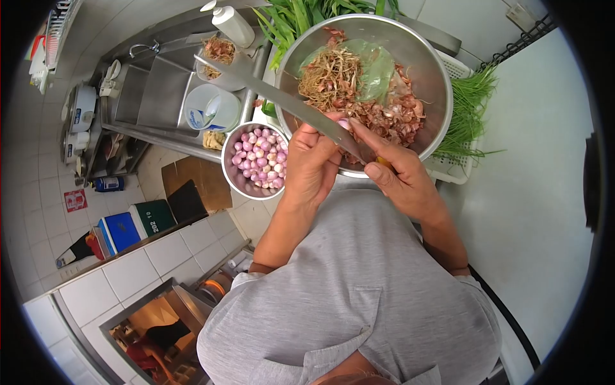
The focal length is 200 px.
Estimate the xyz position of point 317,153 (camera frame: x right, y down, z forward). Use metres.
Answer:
(0.023, -0.035, 0.235)

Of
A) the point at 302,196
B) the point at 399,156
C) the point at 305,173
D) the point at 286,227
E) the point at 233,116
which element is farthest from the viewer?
the point at 233,116

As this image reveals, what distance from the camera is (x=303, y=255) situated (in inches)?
11.86

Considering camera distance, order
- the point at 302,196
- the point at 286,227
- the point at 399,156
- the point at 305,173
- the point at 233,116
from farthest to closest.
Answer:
the point at 233,116 > the point at 286,227 > the point at 302,196 > the point at 305,173 > the point at 399,156

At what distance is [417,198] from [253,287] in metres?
0.252

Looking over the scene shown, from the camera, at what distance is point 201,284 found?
0.920 m

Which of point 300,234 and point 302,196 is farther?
point 300,234

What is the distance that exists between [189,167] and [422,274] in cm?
190.8

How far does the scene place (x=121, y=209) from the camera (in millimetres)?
1281

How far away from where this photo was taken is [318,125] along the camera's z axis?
0.576 feet

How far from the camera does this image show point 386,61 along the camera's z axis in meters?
0.300

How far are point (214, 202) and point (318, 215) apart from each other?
4.893ft

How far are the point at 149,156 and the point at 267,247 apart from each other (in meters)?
2.030

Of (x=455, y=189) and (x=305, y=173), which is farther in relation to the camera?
(x=455, y=189)

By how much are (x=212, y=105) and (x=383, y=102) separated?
523 mm

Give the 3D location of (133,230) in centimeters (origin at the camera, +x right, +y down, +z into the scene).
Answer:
(-149.3, 42.6, 126.7)

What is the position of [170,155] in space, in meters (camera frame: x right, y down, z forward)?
(-1.337, -0.289, 1.724)

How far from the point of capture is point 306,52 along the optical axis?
39.2 cm

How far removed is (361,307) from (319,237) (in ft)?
0.527

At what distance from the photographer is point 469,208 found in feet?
1.205

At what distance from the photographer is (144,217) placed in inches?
55.29

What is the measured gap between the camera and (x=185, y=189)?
169.3 centimetres
